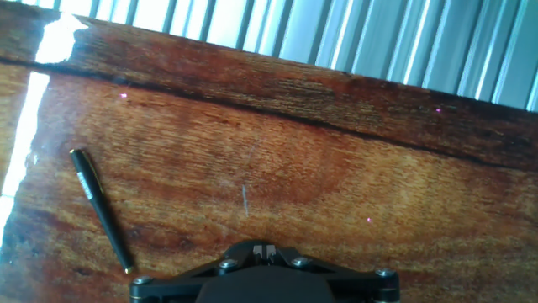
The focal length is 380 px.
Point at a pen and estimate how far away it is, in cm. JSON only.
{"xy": [87, 173], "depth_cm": 40.0}
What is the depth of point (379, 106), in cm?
41.0
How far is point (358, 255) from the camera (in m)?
0.42
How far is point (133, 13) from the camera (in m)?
0.40
